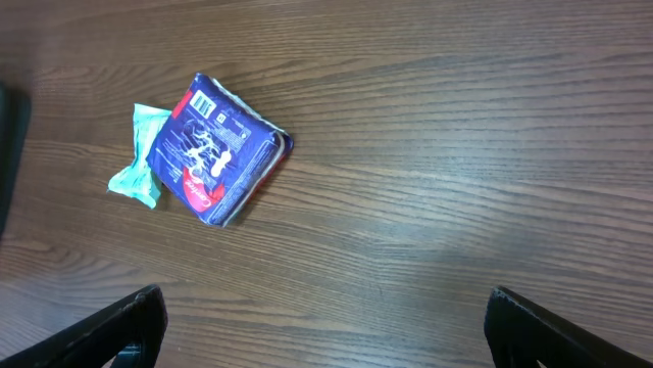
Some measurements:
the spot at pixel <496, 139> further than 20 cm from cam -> Yes
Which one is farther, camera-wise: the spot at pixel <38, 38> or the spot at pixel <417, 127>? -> The spot at pixel <38, 38>
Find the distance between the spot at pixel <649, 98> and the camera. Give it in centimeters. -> 27.4 cm
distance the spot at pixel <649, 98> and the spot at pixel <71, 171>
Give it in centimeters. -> 70.6 cm
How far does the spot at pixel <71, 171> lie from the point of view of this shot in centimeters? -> 51.1 cm
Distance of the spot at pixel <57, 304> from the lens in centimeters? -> 49.0 cm
